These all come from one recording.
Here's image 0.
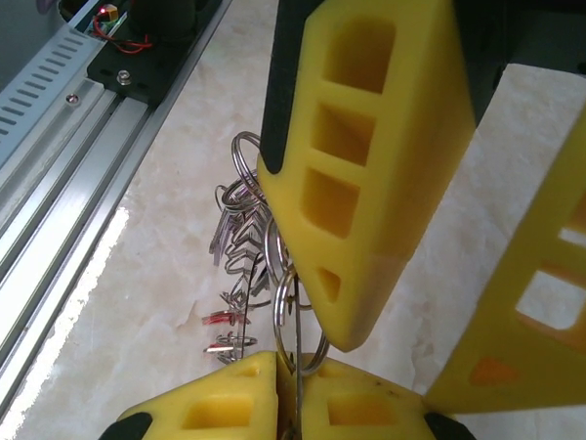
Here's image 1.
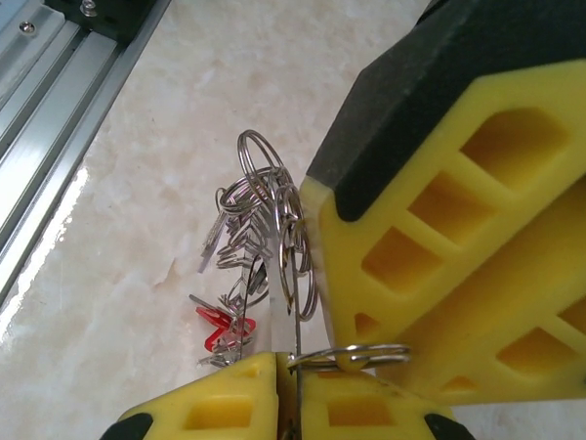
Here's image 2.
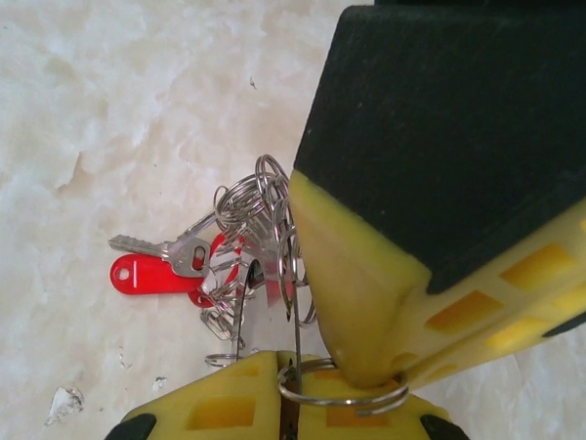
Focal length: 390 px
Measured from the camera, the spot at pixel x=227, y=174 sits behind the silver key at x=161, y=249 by 3.6 centimeters.
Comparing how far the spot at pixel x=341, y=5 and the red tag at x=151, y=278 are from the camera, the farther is the spot at pixel x=341, y=5.
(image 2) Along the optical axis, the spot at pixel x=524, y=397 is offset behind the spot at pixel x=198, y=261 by 12.4 centimeters.
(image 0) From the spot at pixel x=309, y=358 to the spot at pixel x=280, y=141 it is 4.8 centimeters.
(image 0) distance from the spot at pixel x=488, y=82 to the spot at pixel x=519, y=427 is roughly 32.8 centimeters
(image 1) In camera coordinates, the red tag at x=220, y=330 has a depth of 25.7 centimeters.
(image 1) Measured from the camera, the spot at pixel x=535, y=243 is 6.4 centimeters away.
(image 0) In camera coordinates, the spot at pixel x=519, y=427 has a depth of 30.8 centimeters.
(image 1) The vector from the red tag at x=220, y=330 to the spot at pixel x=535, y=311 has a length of 22.3 centimeters.
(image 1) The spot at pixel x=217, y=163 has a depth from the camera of 30.8 centimeters.
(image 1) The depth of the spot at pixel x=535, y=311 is 6.1 centimeters.
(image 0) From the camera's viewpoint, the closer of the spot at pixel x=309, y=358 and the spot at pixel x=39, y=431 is the spot at pixel x=309, y=358.
